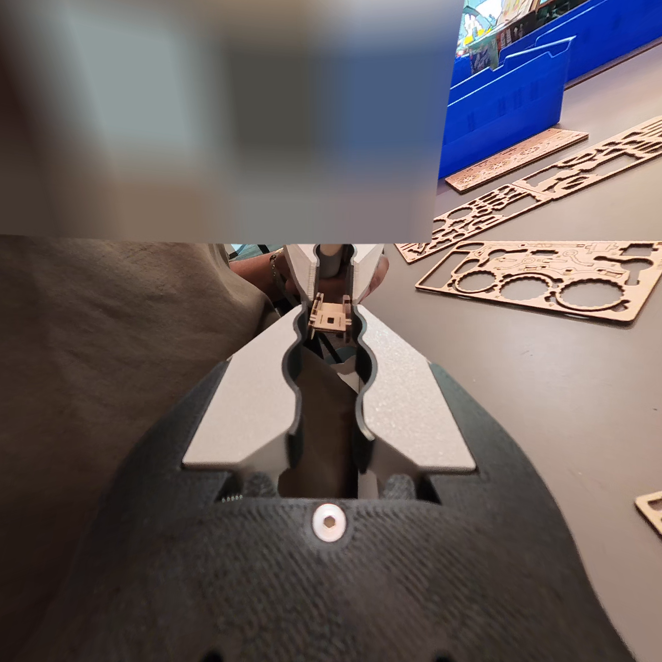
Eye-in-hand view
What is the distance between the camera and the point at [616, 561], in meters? 0.110
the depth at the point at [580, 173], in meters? 0.320
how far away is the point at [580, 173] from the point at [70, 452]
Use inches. 19.7
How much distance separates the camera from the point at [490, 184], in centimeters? 40.8
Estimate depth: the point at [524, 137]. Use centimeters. 46.9
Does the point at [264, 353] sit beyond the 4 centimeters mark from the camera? Yes.
